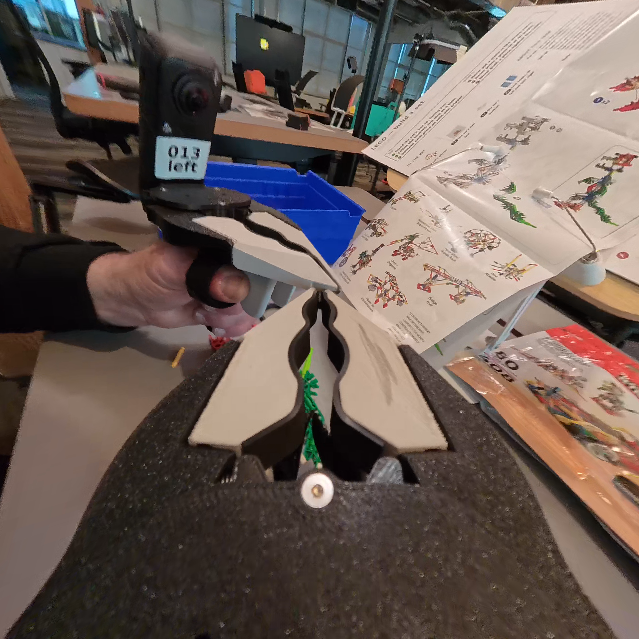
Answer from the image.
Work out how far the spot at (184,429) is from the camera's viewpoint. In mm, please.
Estimated at 66 mm.
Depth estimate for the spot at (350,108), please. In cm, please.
Approximately 300.0 cm.
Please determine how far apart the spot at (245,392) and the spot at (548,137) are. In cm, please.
I'd say 38.2 cm.
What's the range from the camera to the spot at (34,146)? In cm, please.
260.5 cm.
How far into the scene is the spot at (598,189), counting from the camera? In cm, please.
Approximately 23.6 cm.
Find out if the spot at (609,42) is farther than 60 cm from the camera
No.
